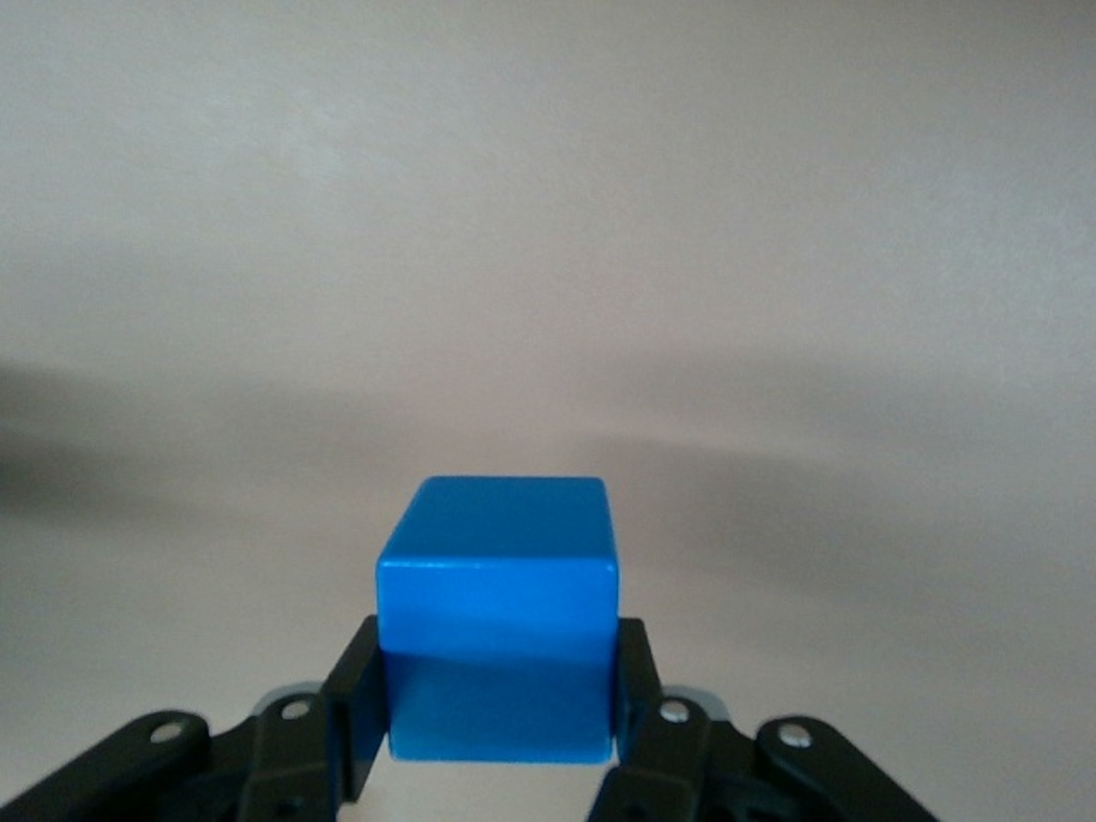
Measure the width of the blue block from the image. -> A gripper closing on the blue block needs an opening of about 46 mm.
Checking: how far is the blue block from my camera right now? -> The estimated depth of the blue block from the camera is 127 mm.
